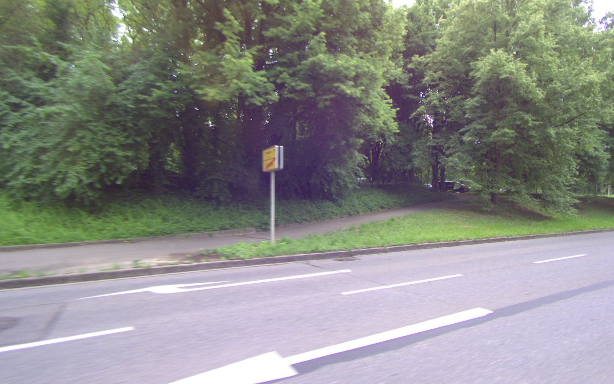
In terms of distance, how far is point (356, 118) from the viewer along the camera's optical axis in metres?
12.0

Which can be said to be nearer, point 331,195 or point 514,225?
point 514,225

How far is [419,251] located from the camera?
30.5ft

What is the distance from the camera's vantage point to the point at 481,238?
12.3 metres

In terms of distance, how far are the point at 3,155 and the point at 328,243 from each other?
10.9 meters

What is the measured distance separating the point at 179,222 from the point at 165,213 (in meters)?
1.05

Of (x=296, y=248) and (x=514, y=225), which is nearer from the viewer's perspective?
(x=296, y=248)

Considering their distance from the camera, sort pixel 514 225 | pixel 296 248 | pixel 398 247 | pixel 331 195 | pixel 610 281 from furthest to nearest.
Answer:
1. pixel 331 195
2. pixel 514 225
3. pixel 398 247
4. pixel 296 248
5. pixel 610 281

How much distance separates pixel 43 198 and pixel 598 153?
32.7m

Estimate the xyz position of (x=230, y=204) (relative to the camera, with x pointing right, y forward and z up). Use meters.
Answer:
(-3.35, 14.63, -0.52)

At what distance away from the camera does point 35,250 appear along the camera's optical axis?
307 inches

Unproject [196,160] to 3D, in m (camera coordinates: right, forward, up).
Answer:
(-4.80, 14.64, 1.33)

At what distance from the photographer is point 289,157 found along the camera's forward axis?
17.6 meters

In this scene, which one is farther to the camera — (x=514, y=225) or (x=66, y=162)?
(x=514, y=225)

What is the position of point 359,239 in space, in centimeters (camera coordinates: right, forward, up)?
(162, 1016, -140)

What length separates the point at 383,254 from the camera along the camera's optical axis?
882 centimetres

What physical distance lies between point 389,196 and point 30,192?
18.5 meters

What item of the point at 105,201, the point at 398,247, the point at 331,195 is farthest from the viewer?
the point at 331,195

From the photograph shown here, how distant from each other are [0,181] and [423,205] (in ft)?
65.2

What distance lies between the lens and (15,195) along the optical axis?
1043 cm

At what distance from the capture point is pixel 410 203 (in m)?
22.8

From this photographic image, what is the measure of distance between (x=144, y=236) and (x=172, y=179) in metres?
5.46

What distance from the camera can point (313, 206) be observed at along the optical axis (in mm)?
16723
